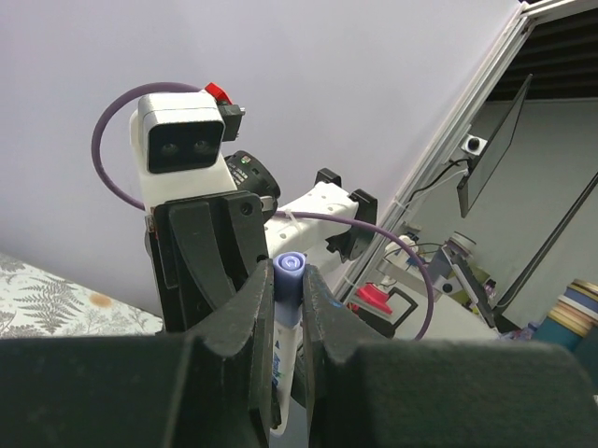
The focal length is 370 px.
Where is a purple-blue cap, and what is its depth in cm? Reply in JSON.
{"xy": [290, 265], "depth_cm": 13.2}
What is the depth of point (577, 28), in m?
2.710
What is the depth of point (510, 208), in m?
3.112
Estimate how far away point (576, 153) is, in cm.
286.1
